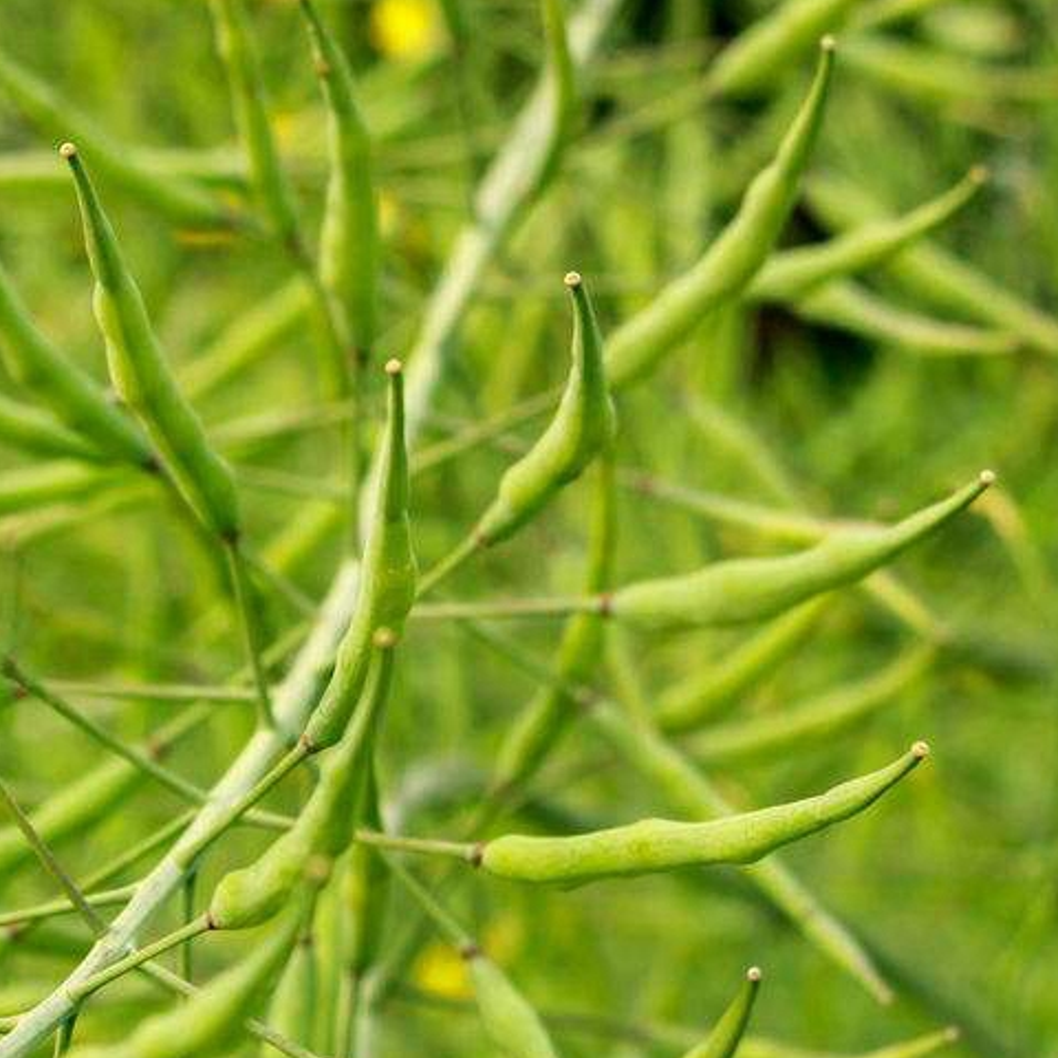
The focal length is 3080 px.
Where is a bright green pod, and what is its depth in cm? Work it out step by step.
Location: (688, 834)
Opposite edges: (477, 865), (926, 754)
Apparent size = sqrt((926 - 477)^2 + (865 - 754)^2) = 463 px
Real size ≈ 5.0 cm
Depth = focal length * real size / apparent size = 3080 * 5.0 / 463 = 33.3 cm
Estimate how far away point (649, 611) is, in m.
0.40
